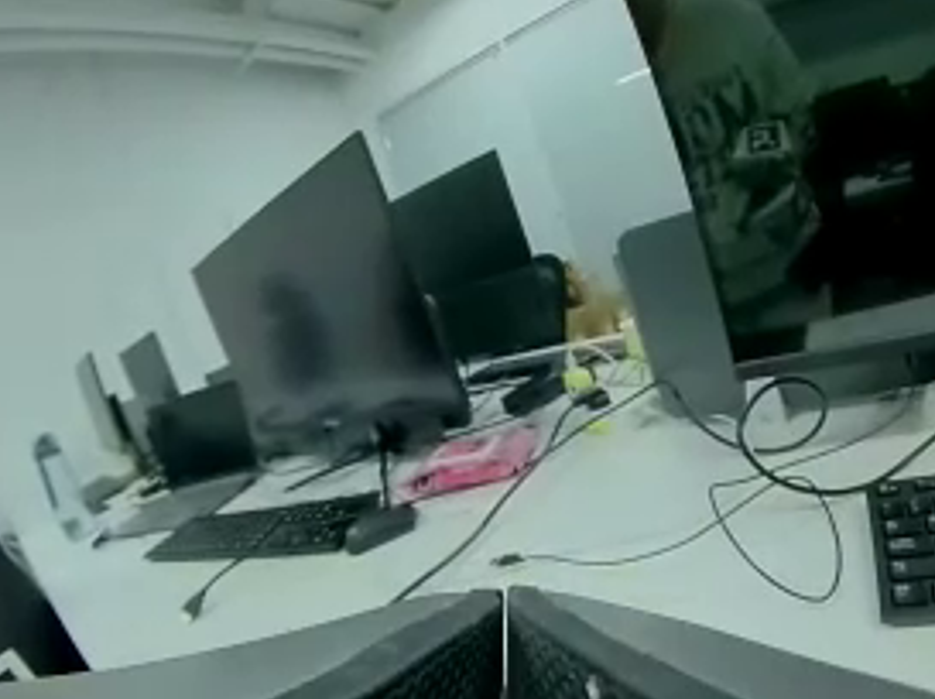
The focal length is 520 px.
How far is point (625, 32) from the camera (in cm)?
257.6
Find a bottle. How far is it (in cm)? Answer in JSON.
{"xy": [56, 477], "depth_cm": 93.5}
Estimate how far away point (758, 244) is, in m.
0.378
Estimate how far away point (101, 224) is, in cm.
232.8
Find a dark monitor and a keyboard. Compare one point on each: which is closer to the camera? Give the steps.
Dark monitor: pixel (316, 306), depth ≈ 72.5 cm
Keyboard: pixel (316, 525), depth ≈ 63.8 cm
Comparison: 63.8 < 72.5
Answer: keyboard
